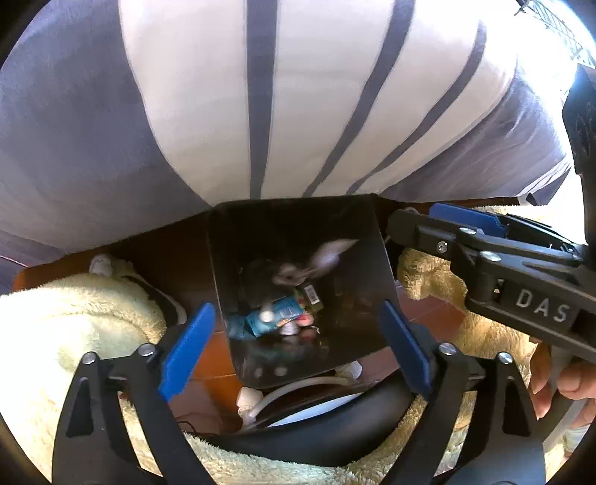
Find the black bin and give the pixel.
[373, 239]
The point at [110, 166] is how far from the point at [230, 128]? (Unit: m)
0.063
